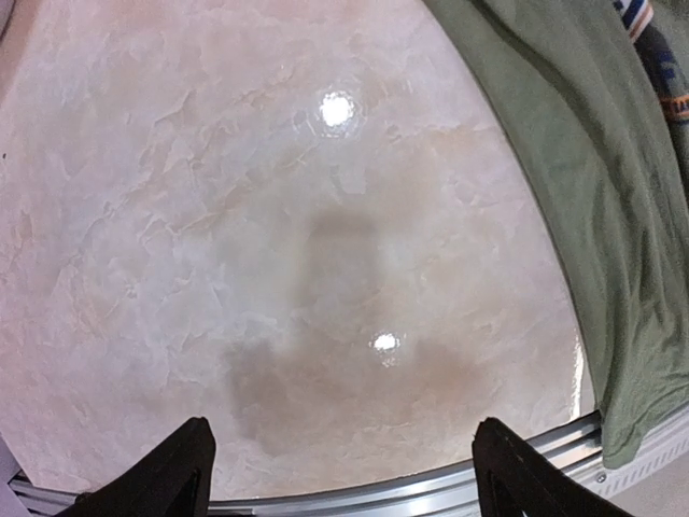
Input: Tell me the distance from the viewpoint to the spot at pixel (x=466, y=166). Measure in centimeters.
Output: 18.0 centimeters
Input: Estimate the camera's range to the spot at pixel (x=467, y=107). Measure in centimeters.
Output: 17.3 centimeters
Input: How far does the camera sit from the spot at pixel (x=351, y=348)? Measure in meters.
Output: 0.200 meters
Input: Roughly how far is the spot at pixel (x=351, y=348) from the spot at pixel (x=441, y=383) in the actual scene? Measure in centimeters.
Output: 6.1 centimeters
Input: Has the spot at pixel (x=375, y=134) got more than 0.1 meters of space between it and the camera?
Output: yes
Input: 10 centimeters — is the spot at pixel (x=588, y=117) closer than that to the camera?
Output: no
